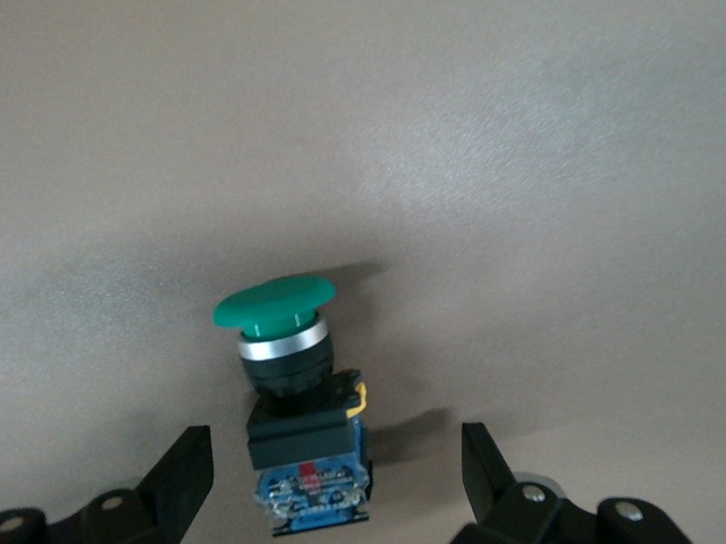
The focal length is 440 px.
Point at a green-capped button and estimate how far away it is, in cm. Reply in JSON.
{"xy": [276, 308], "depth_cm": 13.4}
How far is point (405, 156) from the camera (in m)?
0.15
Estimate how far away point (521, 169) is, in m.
0.15
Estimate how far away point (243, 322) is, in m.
0.14
